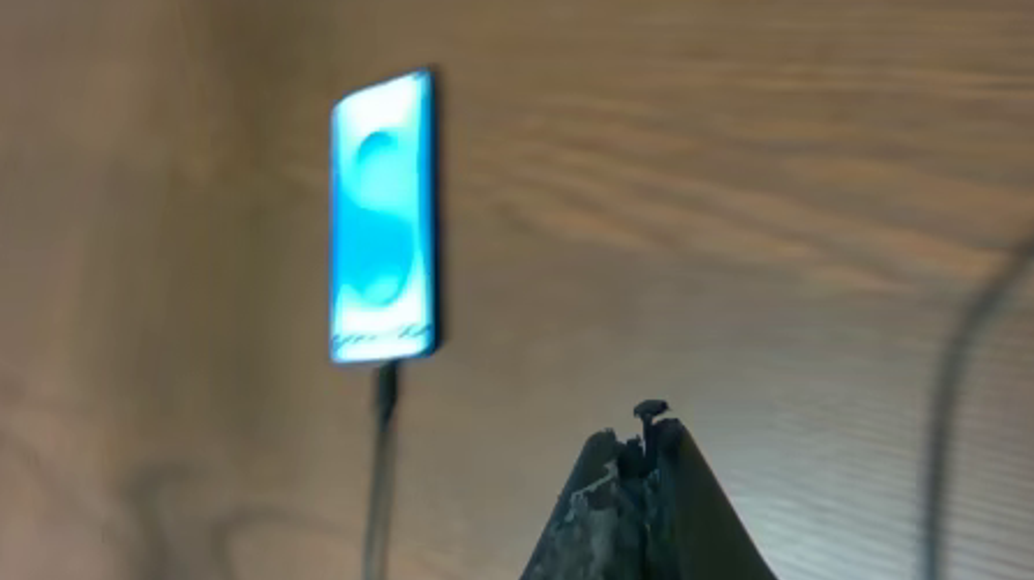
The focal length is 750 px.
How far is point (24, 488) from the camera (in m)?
0.57
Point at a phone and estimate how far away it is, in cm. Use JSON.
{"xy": [385, 326], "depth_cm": 40.0}
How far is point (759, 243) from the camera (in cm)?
31.7
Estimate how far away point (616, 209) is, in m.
0.35
